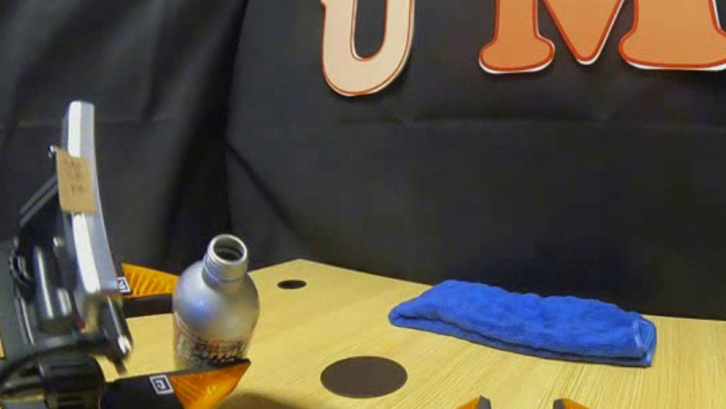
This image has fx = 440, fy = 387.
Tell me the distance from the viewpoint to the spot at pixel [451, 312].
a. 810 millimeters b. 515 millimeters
b. 515 millimeters
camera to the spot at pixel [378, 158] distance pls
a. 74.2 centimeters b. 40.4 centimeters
a. 74.2 centimeters
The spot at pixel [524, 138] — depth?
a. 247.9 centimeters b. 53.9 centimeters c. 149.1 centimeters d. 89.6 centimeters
b. 53.9 centimeters
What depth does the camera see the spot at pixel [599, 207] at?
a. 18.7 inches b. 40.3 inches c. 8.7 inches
a. 18.7 inches
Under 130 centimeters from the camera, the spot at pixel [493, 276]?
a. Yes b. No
a. Yes
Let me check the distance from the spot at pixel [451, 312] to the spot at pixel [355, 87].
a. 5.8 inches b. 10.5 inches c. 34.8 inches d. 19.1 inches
d. 19.1 inches
